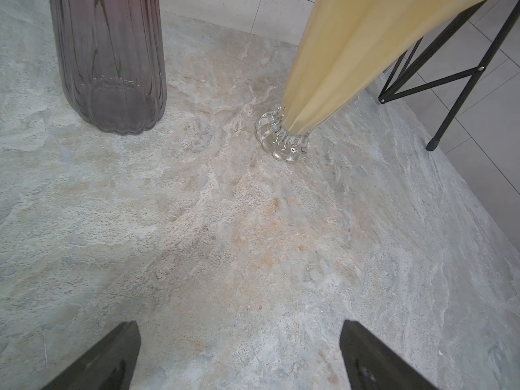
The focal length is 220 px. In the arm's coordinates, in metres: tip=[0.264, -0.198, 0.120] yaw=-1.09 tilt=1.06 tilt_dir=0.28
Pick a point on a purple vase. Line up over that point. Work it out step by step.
Purple vase: pixel (107, 34)
Going straight down, the gripper lands at: (196, 337)
Offset right in the picture ≈ -0.111 m
Offset up in the picture ≈ 0.196 m
Picture right, in the arm's axes = (cos(yaw), sin(yaw)) = (cos(-1.09), sin(-1.09)) = (0.462, -0.887)
Picture up, in the arm's axes = (-sin(yaw), cos(yaw)) = (0.887, 0.462)
Move = offset right × picture right + offset up × picture up = -0.111 × (0.462, -0.887) + 0.196 × (0.887, 0.462) = (0.123, 0.189) m
New position = tip + move = (0.264, -0.198) + (0.123, 0.189) = (0.387, -0.009) m
Distance to move = √(0.123² + 0.189²) = 0.225 m
Lined up to begin with (within 0.02 m)? 0.225 ≥ 0.02, so no
